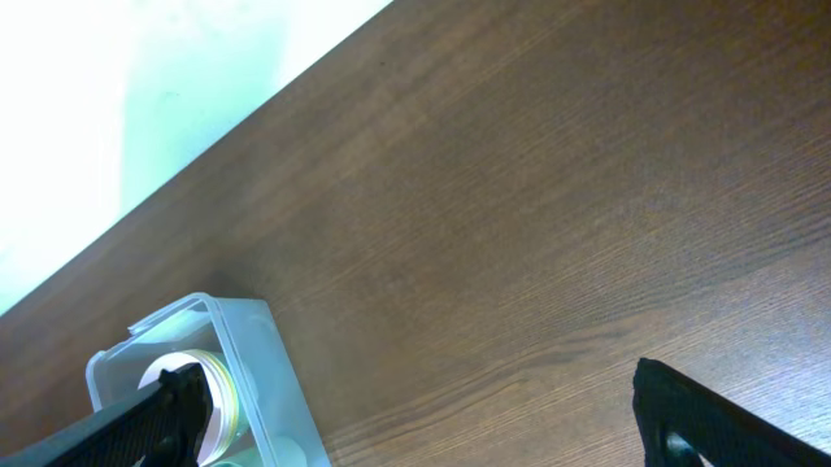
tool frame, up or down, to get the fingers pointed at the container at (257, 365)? down
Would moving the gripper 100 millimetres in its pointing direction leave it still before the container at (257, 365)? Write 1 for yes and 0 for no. 1
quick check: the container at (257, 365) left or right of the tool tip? left
